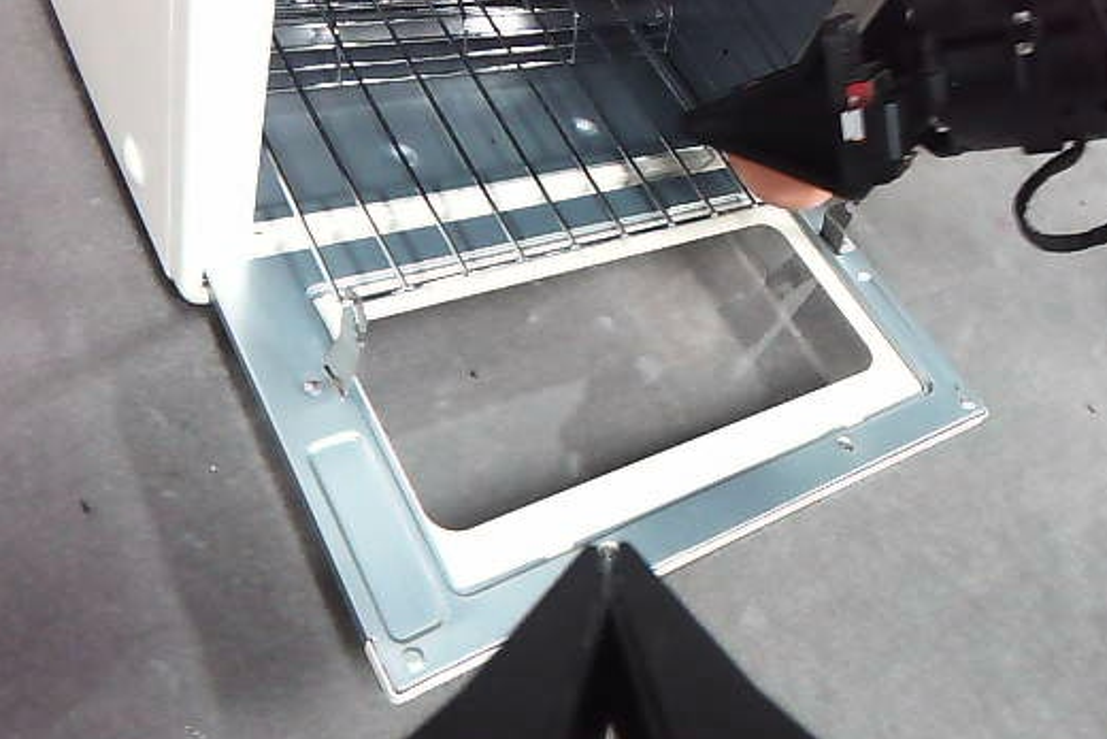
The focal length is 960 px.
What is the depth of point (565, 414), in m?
0.410
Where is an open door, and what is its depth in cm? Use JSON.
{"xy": [616, 403], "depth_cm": 42.3}
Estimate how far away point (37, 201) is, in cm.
37.7
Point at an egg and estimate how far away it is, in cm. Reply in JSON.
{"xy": [775, 179], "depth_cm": 42.4}
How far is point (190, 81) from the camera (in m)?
0.264
